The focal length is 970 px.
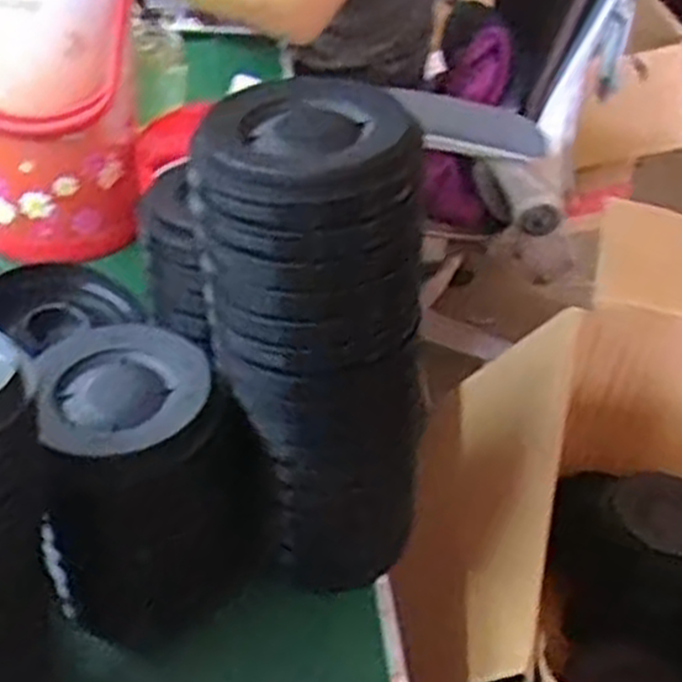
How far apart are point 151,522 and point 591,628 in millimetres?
552

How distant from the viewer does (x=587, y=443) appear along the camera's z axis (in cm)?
107.7

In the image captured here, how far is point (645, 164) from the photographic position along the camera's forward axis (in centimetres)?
226.5

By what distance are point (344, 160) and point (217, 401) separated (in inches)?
6.86

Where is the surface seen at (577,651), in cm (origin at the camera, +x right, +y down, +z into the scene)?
(23.9, 31.3, 99.2)

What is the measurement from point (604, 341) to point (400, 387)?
47.2cm

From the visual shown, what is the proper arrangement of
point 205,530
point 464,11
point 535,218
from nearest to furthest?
point 205,530, point 535,218, point 464,11

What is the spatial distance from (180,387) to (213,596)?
15.6 centimetres

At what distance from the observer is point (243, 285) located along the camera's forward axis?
1.676 feet

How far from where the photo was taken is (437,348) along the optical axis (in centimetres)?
188.3

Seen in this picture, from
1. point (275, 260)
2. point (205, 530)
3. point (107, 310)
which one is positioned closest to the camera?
point (275, 260)

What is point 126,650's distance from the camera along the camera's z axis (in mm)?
614

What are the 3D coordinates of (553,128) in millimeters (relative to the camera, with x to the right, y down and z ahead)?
(386, -386, 1759)

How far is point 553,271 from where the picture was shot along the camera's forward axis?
1.589 m

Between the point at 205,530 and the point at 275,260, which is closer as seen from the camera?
the point at 275,260

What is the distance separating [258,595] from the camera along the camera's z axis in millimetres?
645

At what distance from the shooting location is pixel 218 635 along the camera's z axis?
0.642 meters

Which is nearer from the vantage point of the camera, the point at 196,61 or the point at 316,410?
the point at 316,410

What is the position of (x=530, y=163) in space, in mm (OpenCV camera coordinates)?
(262, -245, 1333)

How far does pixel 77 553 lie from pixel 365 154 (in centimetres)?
30.4

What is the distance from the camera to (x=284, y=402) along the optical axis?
1.839 ft

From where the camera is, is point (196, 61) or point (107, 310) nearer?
point (107, 310)

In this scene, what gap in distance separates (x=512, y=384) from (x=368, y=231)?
59.7 centimetres
